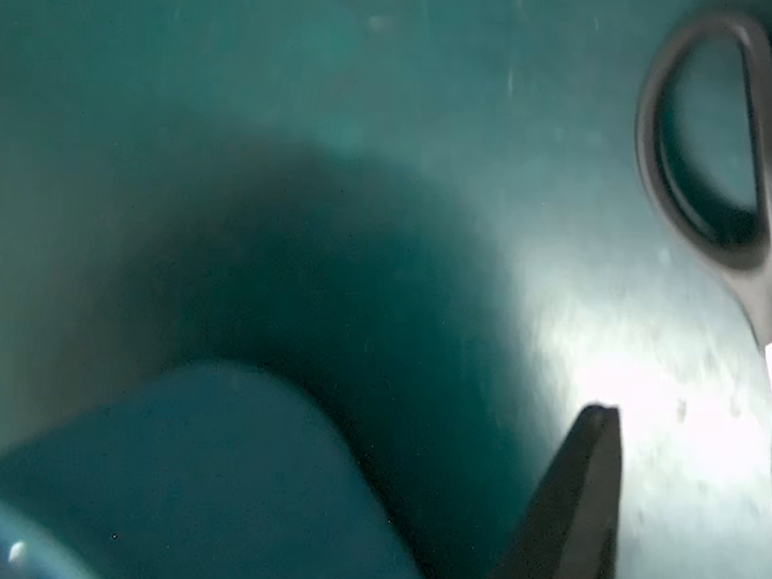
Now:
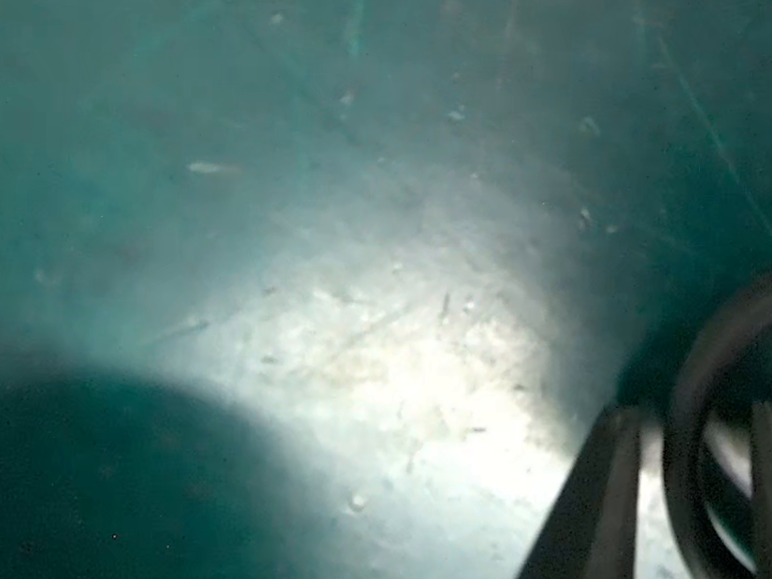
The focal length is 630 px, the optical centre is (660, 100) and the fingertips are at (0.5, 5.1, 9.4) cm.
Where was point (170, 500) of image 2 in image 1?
[373, 225]
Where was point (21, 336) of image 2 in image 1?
[295, 132]
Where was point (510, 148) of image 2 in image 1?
out of view
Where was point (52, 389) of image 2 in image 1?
[316, 162]
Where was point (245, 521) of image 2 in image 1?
[415, 236]
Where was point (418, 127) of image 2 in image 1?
out of view
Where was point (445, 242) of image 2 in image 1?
[508, 47]
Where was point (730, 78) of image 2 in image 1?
out of view
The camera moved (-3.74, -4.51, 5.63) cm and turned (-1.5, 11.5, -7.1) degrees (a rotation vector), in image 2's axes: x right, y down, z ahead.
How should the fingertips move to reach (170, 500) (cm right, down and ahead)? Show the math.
Same point in image 1: (373, 225)
Lens distortion: small
With the camera's turn undone = (373, 225) rotated by (1.5, -11.5, 7.1) degrees = (190, 173)
Parallax in y = 173 - 500 = -327 px
Pixels from centre = 173 - 100 = 73 px
Depth = (focal length × move down - pixels from centre × move ahead) / parallax = (630 × (-4.51) - 73 × 5.63) / (-327) = (-2841.3 - 410.99) / (-327) = -3252.29 / (-327) = 9.9 cm
Right of the camera ≈ -7.8 cm
Down from the camera ≈ 5.9 cm
From the fingertips = (right, down, depth) - fingertips = (-7.8, 5.9, 9.9) - (0.5, 5.1, 9.4) = (-8.3, 0.8, 0.5) cm
Would the fingertips close on that exact spot? no
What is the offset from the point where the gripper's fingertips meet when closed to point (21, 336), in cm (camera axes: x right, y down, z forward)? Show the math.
Same point in image 1: (295, 132)
Lens distortion: small
With the camera's turn undone = (295, 132) rotated by (1.5, -11.5, 7.1) degrees = (101, 58)
Parallax in y = 58 - 336 = -278 px
Pixels from centre = 58 - 100 = -42 px
Depth = (focal length × move down - pixels from centre × move ahead) / parallax = (630 × (-4.51) - (-42) × 5.63) / (-278) = (-2841.3 - (-236.46)) / (-278) = -2604.84 / (-278) = 9.4 cm
Right of the camera ≈ -9.6 cm
Down from the camera ≈ 3.3 cm
From the fingertips = (right, down, depth) - fingertips = (-9.6, 3.3, 9.4) - (0.5, 5.1, 9.4) = (-10.1, -1.8, 0.0) cm
Would the fingertips close on that exact spot? no
